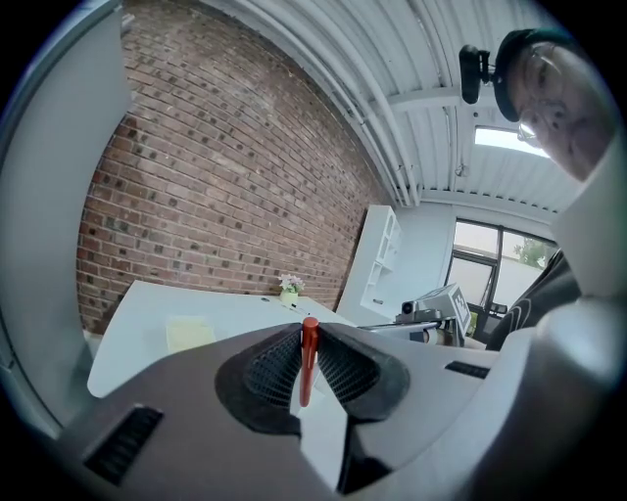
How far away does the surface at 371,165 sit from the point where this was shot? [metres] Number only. 1.73
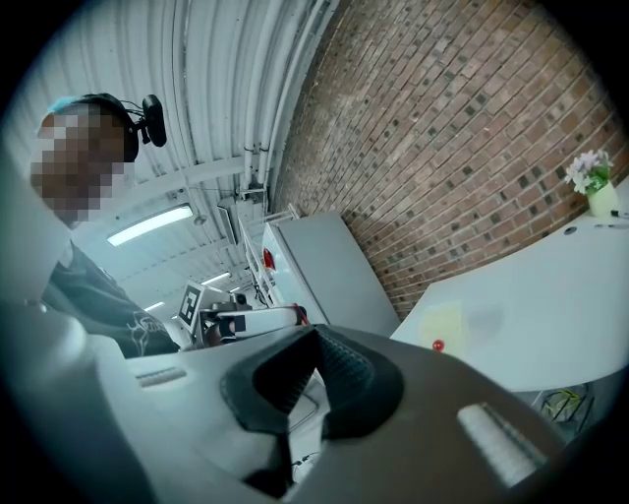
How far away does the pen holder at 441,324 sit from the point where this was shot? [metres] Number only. 0.32
